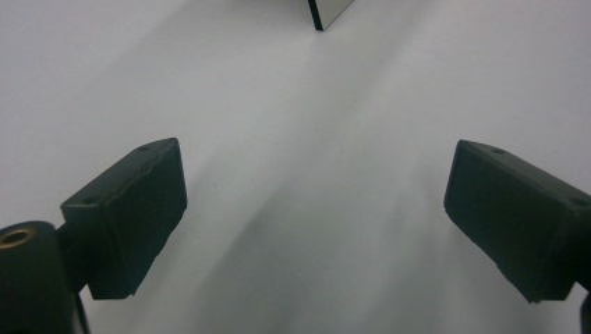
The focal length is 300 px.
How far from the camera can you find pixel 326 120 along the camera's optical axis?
137mm

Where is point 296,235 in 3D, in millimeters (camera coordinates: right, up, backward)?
(0, -25, -112)

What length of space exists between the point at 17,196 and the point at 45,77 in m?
0.081

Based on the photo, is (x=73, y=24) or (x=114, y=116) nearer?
(x=114, y=116)

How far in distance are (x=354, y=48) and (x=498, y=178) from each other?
10.7 cm

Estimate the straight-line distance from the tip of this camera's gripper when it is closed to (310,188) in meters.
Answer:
0.019

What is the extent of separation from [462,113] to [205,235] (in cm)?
11.8

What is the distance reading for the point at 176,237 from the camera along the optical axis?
0.386ft

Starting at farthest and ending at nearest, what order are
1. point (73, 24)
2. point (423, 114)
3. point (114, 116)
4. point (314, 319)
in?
point (73, 24) → point (114, 116) → point (423, 114) → point (314, 319)

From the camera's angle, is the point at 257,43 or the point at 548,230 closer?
the point at 548,230

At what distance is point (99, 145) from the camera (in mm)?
146

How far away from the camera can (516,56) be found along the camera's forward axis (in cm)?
14.1

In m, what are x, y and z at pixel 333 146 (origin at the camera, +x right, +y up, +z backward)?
(0.016, 0.009, -0.129)

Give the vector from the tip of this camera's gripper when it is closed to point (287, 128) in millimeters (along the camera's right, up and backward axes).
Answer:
(-8, 13, -29)

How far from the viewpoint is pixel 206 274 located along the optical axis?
4.30 inches

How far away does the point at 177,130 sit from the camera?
0.474ft

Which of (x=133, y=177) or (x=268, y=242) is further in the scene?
(x=268, y=242)

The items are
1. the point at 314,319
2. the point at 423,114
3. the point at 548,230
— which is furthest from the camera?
the point at 423,114

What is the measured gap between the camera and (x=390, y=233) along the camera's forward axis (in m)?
0.109

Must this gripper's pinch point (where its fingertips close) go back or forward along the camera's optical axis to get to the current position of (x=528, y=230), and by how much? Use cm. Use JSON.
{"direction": "back", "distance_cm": 4.2}

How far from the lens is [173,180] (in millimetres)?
87

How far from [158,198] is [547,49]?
0.583 feet

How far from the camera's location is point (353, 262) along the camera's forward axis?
4.14 inches

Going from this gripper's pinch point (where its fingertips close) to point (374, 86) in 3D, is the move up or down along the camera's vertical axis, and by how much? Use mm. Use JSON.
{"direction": "up", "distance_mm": 33}

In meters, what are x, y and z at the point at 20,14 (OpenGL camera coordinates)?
(-0.197, 0.109, -0.215)

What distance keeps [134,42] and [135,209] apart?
15.4 centimetres

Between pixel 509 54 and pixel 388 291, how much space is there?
0.125 metres
